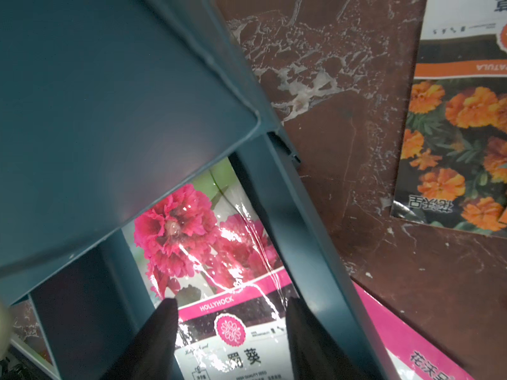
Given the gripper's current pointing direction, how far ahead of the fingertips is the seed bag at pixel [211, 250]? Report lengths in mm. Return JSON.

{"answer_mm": 53}

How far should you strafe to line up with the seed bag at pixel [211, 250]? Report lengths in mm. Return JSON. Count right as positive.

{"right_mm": -14}

